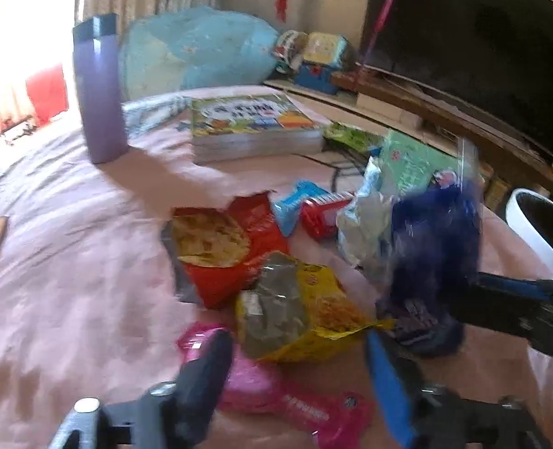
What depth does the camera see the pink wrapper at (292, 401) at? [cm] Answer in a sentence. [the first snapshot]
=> Relative to the camera, the pink wrapper at (292, 401) sits at a depth of 12.2cm.
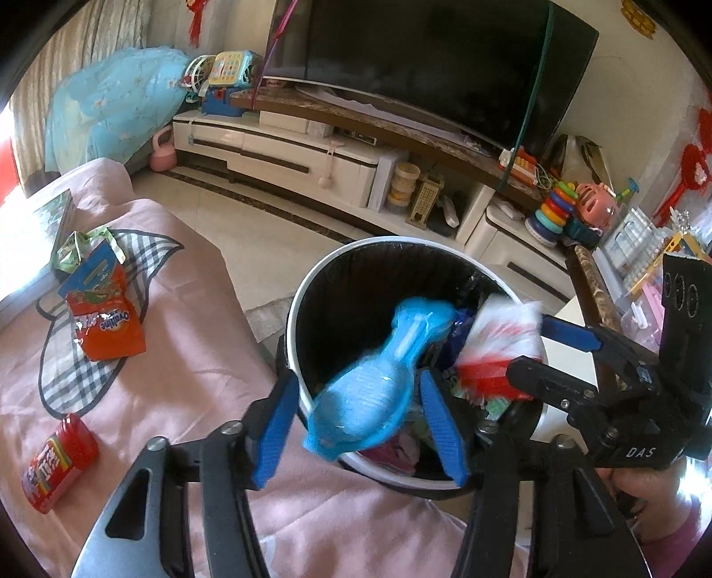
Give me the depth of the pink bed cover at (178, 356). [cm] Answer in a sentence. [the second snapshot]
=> From the lens, the pink bed cover at (178, 356) is about 15.5cm away.
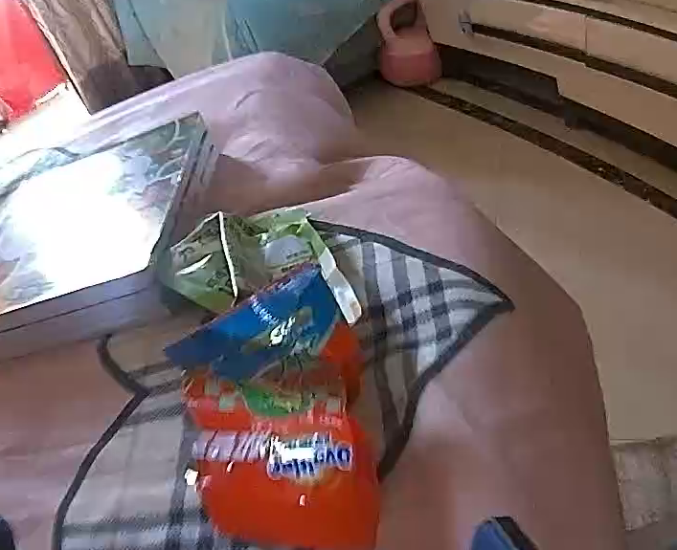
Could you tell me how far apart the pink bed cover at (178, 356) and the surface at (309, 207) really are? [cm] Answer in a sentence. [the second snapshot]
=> The estimated distance from the surface at (309, 207) to the pink bed cover at (178, 356) is 91.9cm.
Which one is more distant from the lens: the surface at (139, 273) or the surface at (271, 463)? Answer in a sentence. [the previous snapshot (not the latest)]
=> Depth comparison of the surface at (139, 273) and the surface at (271, 463): the farther is the surface at (139, 273).
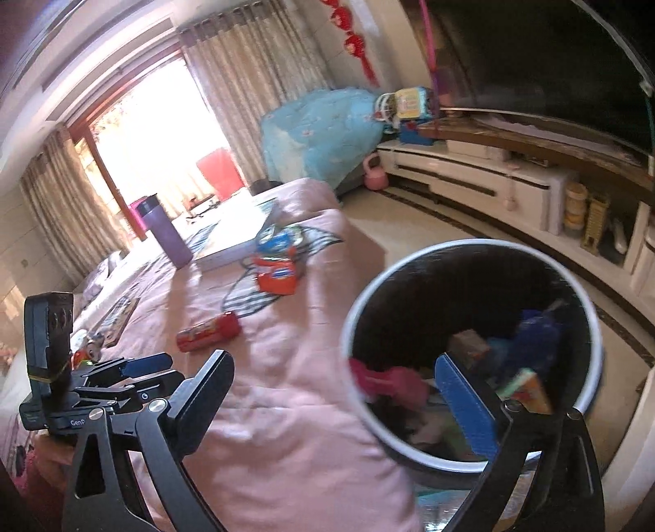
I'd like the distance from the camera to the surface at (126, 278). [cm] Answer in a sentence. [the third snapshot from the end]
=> Looking through the camera, the surface at (126, 278) is about 17.5cm away.
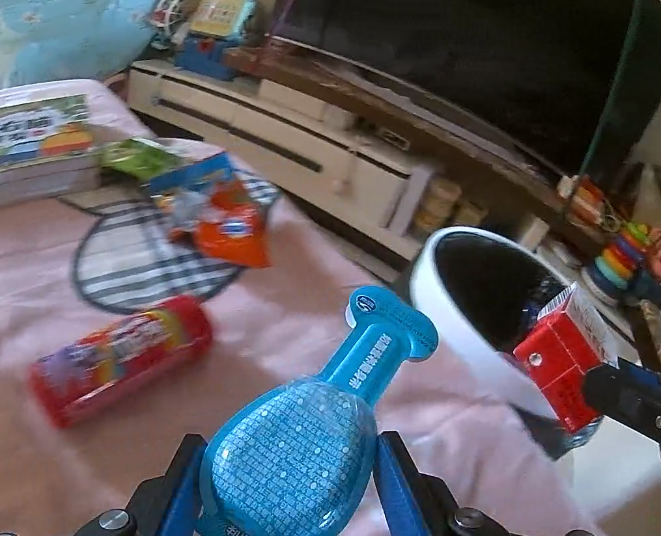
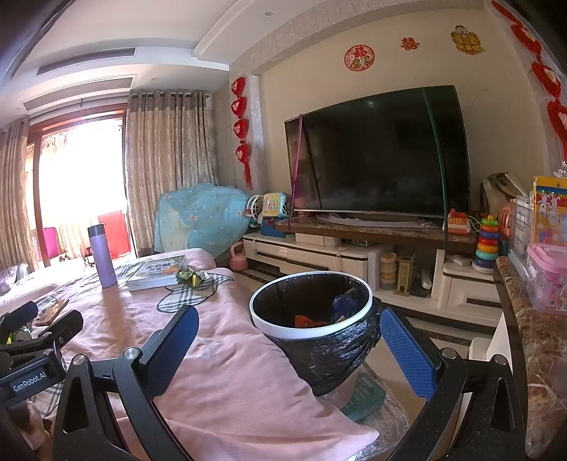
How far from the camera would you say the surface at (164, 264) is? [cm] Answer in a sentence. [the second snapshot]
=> From where the picture was taken, the surface at (164, 264) is about 18.9cm away.
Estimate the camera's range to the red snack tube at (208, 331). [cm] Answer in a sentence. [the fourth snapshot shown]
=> The red snack tube at (208, 331) has a depth from the camera of 25.7cm.
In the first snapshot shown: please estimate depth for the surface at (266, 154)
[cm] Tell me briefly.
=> The scene depth at the surface at (266, 154) is 35.5cm.
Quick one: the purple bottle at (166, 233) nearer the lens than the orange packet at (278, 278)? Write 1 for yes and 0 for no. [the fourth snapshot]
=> 0
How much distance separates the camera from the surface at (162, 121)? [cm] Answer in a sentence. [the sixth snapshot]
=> Along the camera's viewing axis, the surface at (162, 121) is 199.5cm out.
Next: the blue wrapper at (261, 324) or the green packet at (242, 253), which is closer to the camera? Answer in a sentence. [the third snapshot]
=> Measured from the camera, the closer of the blue wrapper at (261, 324) and the green packet at (242, 253) is the blue wrapper.
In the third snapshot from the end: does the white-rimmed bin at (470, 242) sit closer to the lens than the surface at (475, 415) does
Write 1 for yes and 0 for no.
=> 0
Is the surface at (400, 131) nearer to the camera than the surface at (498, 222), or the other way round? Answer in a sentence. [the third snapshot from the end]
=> Of the surface at (498, 222) and the surface at (400, 131), the one in front from the camera's view is the surface at (498, 222).
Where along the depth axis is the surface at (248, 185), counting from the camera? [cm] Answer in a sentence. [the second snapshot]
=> Along the camera's viewing axis, the surface at (248, 185) is 102.0cm out.
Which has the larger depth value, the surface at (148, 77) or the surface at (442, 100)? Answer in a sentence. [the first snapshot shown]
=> For the surface at (148, 77) versus the surface at (442, 100), the deeper object is the surface at (148, 77).
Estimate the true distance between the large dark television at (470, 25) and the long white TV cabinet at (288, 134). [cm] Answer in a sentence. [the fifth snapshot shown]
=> Between the large dark television at (470, 25) and the long white TV cabinet at (288, 134), the distance is 61.9cm.
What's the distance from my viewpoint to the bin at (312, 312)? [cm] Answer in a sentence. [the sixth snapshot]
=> The z-distance from the camera to the bin at (312, 312) is 41.8cm.
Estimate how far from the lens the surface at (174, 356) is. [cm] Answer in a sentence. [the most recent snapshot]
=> The picture puts the surface at (174, 356) at a depth of 7.8cm.
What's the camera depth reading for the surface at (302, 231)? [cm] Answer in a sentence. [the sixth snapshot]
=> The camera sees the surface at (302, 231) at a depth of 131.7cm.
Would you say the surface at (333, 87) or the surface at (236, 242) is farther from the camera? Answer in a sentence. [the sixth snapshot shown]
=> Checking the surface at (333, 87) against the surface at (236, 242), the farther from the camera turns out to be the surface at (236, 242).
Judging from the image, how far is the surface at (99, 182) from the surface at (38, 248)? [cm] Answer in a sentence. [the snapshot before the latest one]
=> A straight line from the surface at (99, 182) to the surface at (38, 248) would be 9.4cm long.
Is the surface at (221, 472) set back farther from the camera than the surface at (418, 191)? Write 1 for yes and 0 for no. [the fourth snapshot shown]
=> 0
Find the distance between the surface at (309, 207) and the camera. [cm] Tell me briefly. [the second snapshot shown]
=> The surface at (309, 207) is at a depth of 98.3cm.
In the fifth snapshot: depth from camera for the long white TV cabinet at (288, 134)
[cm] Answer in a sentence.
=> The long white TV cabinet at (288, 134) appears at a camera distance of 106.4cm.
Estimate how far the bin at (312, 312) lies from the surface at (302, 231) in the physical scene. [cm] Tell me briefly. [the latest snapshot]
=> Straight-line distance, the surface at (302, 231) to the bin at (312, 312): 92.4cm.
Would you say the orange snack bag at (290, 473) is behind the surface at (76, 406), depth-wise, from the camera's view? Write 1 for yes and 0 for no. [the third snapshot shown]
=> 0
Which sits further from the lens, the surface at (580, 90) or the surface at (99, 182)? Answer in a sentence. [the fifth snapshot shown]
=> Between the surface at (99, 182) and the surface at (580, 90), the one lying at greater depth is the surface at (580, 90).
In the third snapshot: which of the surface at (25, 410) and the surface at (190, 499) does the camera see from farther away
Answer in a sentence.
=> Of the surface at (25, 410) and the surface at (190, 499), the more distant from the viewpoint is the surface at (25, 410).
